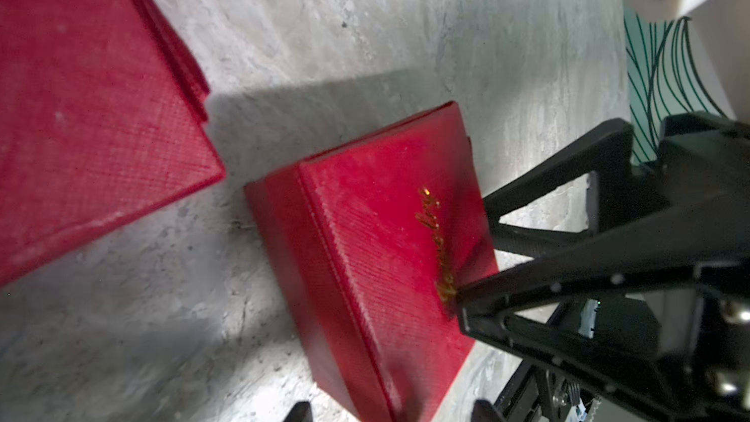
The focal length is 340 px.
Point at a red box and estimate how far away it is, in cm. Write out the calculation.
Location: (372, 221)
Endpoints: (349, 143), (443, 396)
Span in the image = √((443 - 349)² + (396 - 143)²) = 270 px
Real span ≈ 8.7 cm
Distance from the camera = focal length · real span / span in the image = 340 · 8.7 / 270 = 11.0 cm
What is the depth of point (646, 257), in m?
0.09
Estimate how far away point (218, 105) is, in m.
0.11
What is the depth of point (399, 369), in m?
0.10
